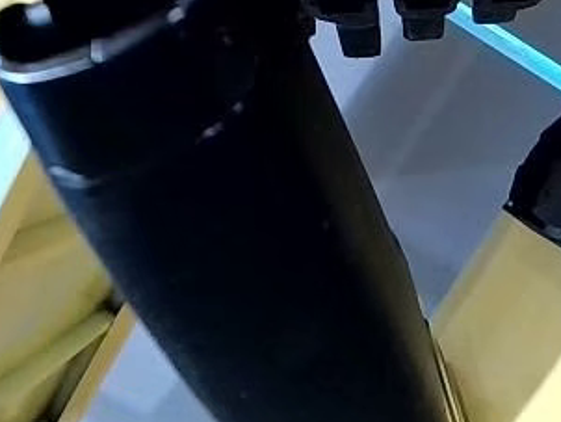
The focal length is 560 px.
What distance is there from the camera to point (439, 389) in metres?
0.098

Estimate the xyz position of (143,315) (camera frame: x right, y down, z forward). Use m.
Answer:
(-0.018, 0.014, 0.080)

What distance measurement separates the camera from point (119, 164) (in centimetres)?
6.5

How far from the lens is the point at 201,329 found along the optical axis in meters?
0.077

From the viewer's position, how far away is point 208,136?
0.205 ft

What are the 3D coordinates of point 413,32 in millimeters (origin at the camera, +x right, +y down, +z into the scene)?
(34, -47, 140)

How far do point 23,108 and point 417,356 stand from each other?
65 millimetres

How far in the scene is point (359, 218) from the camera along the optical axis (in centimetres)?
7.4

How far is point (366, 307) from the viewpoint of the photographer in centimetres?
7.8

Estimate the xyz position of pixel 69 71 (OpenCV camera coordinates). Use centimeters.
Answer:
(-2.1, -1.4, 6.0)

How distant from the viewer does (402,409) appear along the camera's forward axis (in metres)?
0.090

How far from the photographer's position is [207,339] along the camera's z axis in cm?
7.8

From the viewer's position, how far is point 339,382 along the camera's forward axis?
0.273ft
